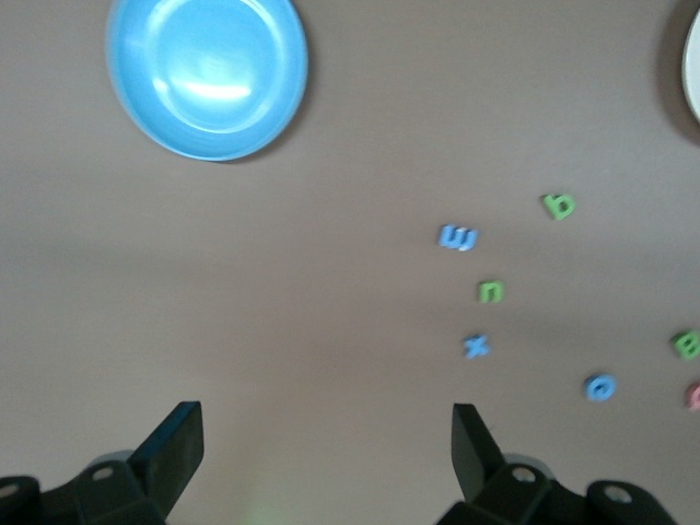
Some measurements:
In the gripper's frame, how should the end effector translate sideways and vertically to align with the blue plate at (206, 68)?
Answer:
15cm to the left, 25cm up
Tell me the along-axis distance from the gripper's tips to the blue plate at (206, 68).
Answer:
about 30cm
